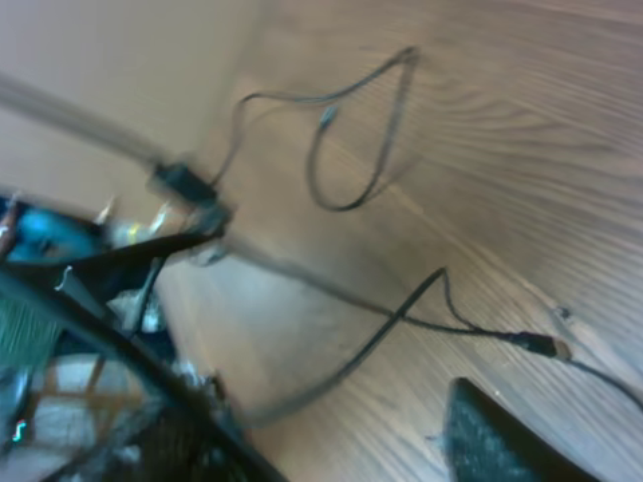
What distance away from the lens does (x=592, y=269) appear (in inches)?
12.27

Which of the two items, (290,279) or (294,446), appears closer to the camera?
(294,446)

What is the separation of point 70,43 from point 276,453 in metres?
0.670

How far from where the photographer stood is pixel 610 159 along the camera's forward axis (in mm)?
321

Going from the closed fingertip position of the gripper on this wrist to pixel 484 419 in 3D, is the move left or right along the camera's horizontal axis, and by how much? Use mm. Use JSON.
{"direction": "right", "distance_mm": 25}

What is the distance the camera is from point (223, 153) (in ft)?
2.557

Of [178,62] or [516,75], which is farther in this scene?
[178,62]

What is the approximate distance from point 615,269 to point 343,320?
26.2cm

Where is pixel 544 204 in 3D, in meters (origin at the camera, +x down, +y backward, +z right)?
(-0.030, -0.349, 0.183)

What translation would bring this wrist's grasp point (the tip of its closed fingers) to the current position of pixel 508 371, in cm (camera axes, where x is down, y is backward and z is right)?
(6.9, -24.3, 14.5)

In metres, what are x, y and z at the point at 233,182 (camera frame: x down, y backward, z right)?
(-0.097, -0.725, -0.144)

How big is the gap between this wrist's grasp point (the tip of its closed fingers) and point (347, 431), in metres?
0.376

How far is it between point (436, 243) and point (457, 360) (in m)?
0.111

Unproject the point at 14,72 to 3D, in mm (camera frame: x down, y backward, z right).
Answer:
(-256, -667, -466)

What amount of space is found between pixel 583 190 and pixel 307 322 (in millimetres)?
317

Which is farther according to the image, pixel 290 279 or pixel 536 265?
pixel 290 279

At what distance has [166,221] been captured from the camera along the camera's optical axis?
2.911 ft

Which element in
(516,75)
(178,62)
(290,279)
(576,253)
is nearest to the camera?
(576,253)

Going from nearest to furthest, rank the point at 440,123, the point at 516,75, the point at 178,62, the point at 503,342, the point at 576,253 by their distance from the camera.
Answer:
the point at 576,253, the point at 503,342, the point at 516,75, the point at 440,123, the point at 178,62

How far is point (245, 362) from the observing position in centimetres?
58.1

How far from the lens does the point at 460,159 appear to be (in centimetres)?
41.7

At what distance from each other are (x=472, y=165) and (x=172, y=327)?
1.878 ft

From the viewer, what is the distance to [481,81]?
0.422 metres

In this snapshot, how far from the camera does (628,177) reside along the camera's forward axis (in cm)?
30.9

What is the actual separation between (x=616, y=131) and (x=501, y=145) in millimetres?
91

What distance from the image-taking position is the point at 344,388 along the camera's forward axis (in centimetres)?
45.0

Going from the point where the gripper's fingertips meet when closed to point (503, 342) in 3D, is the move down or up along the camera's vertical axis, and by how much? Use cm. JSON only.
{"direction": "down", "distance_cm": 4.7}
